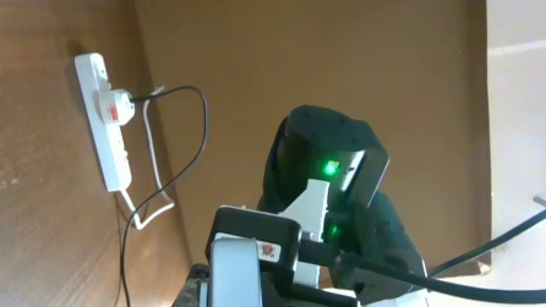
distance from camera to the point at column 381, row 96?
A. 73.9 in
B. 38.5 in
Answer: B
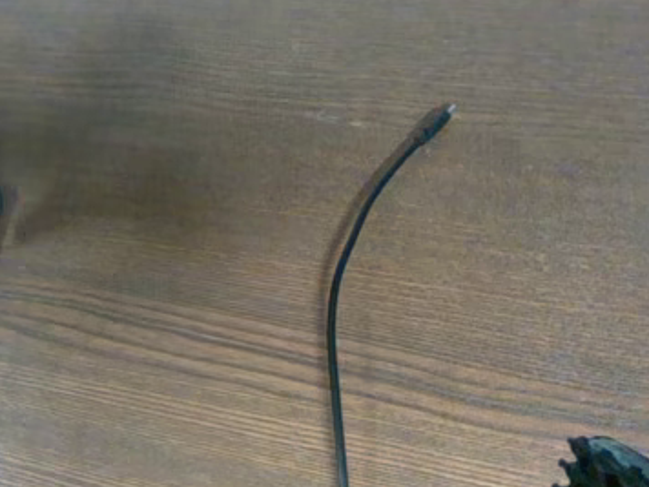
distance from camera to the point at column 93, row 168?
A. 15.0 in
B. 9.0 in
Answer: A
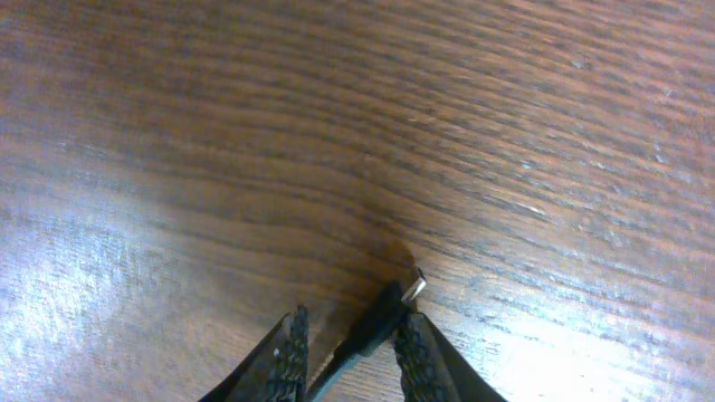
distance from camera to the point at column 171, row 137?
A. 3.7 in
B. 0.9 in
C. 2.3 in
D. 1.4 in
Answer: A
